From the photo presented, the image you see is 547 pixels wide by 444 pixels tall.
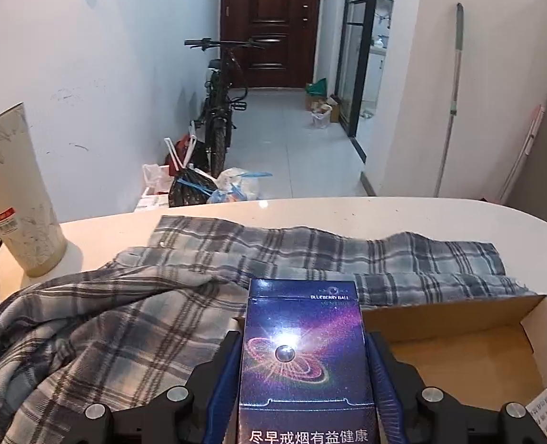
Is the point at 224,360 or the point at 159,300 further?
the point at 159,300

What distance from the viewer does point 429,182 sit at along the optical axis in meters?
1.368

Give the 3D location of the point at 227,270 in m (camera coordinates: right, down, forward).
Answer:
(-0.037, 0.038, 0.227)

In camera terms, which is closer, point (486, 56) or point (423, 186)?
point (486, 56)

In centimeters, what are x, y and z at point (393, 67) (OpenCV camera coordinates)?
(54.8, -77.0, 119.4)

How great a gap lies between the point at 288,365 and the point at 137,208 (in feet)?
4.463

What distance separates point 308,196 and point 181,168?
28.47 inches

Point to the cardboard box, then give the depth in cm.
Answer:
[471,336], 16.9 cm

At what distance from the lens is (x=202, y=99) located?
266.7cm

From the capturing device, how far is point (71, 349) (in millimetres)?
154

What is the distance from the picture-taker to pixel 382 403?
2.95 inches

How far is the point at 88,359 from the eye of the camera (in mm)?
151

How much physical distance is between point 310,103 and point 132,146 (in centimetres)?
202.0

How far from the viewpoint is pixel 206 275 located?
218mm

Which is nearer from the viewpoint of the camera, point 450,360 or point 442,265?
point 450,360

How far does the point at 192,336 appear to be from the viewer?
18.7 cm

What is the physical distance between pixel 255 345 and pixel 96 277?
153 millimetres

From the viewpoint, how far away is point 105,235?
0.280 meters
